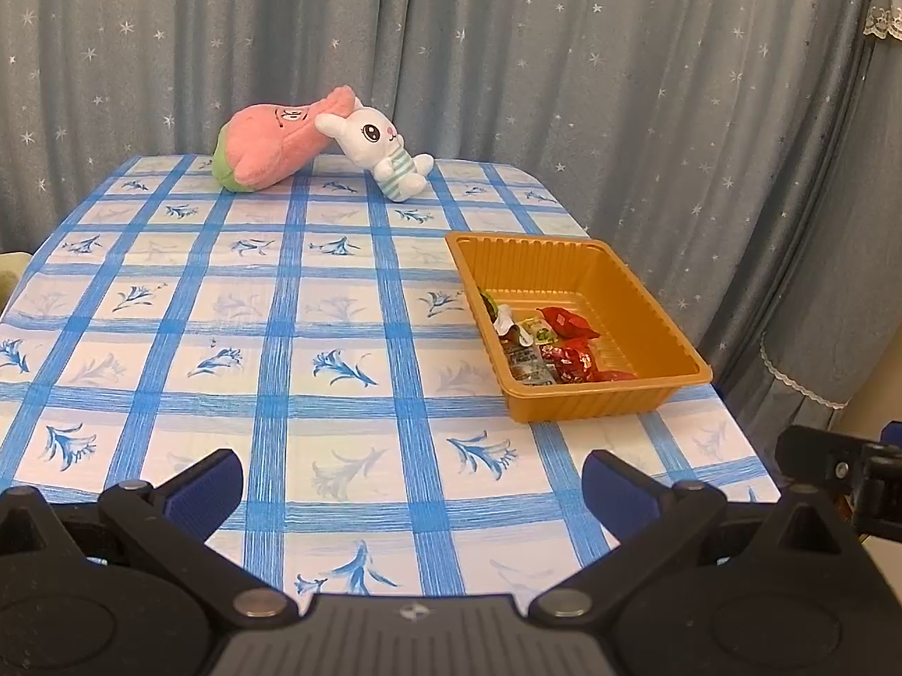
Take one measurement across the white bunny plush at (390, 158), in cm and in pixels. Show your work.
Real size ≈ 15.6 cm
Edge pixels: (348, 116), (422, 190)
Size in pixels = √((422 − 348)² + (190 − 116)²) = 105 px
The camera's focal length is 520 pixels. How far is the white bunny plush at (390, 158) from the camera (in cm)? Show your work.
Depth = focal length × real size ÷ size in pixels = 520 × 15.6 ÷ 105 = 77.3 cm
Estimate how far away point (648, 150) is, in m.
1.127
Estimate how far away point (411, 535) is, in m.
0.346
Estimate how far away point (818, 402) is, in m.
1.132
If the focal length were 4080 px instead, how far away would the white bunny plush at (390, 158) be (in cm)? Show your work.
Depth = focal length × real size ÷ size in pixels = 4080 × 15.6 ÷ 105 = 606.2 cm
